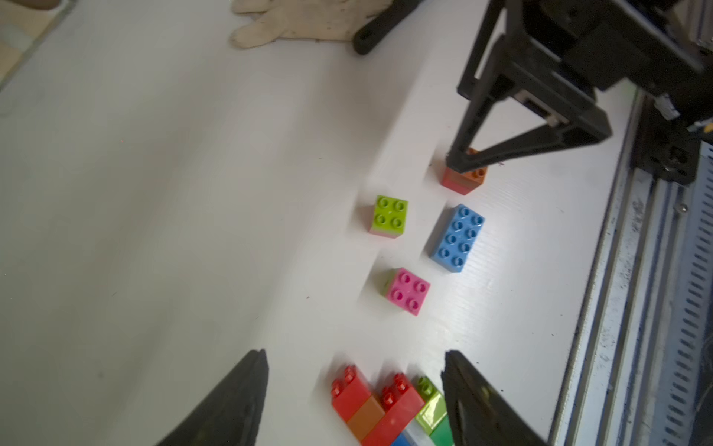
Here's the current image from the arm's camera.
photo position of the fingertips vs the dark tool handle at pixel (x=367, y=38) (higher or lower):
lower
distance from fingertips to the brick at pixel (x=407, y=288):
15 centimeters
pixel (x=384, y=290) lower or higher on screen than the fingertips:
higher
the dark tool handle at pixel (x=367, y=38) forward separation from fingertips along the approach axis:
32 centimeters
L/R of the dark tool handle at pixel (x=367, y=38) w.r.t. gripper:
right
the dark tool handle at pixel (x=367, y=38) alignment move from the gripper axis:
2 centimeters right, then 14 centimeters up
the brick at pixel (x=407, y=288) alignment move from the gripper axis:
5 centimeters right, then 7 centimeters down
